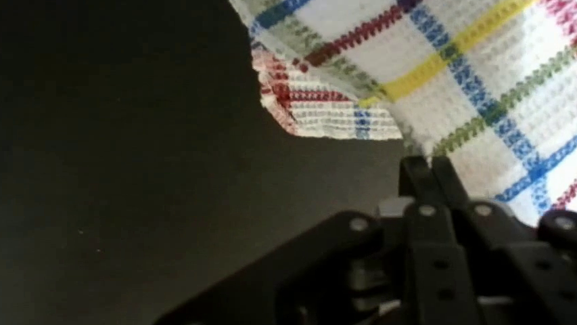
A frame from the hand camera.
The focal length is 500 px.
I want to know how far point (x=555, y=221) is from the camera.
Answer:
Somewhere near 11.7cm.
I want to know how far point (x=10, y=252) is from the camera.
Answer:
Somewhere near 38.1cm.
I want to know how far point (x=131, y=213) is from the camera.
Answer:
Somewhere near 33.0cm.
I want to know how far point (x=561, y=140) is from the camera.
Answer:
Somewhere near 14.9cm.
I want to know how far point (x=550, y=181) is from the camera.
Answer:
Somewhere near 15.3cm.
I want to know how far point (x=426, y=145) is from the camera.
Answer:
Somewhere near 16.0cm.
